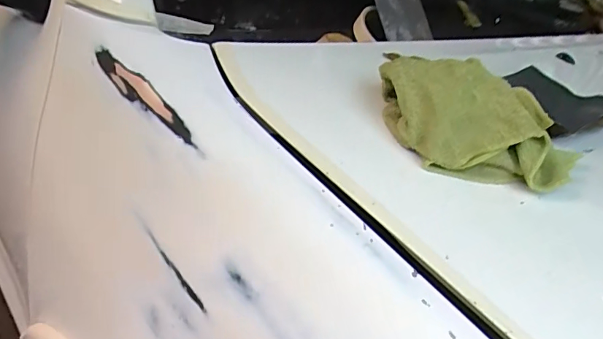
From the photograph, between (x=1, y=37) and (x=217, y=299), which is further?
(x=1, y=37)

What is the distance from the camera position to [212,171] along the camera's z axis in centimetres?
34.9

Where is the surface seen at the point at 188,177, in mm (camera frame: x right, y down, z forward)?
(-87, 6, 360)

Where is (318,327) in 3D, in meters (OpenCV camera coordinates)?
(0.010, 0.093, 0.274)

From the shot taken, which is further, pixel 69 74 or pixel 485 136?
pixel 69 74

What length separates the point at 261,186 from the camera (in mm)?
333

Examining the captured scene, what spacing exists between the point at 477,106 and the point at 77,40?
0.407 meters

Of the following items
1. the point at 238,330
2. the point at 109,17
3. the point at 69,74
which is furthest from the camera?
the point at 69,74

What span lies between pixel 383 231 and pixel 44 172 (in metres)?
0.562

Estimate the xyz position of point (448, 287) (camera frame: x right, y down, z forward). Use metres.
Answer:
(0.084, 0.067, 0.266)

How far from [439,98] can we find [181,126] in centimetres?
19.9

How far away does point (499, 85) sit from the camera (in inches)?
13.81

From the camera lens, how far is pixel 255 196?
1.084ft

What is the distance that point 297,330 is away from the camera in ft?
0.909

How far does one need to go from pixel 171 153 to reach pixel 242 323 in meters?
0.148

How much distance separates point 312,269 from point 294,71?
25.9cm

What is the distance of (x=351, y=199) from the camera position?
309 mm

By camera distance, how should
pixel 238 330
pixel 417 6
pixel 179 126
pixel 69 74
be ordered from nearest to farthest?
pixel 238 330 < pixel 179 126 < pixel 69 74 < pixel 417 6

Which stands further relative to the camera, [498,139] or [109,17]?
[109,17]

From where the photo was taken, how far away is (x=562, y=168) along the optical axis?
33.8cm

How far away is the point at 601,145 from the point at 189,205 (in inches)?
13.86

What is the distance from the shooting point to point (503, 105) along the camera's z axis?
1.114 ft

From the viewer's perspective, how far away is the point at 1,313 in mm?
1708
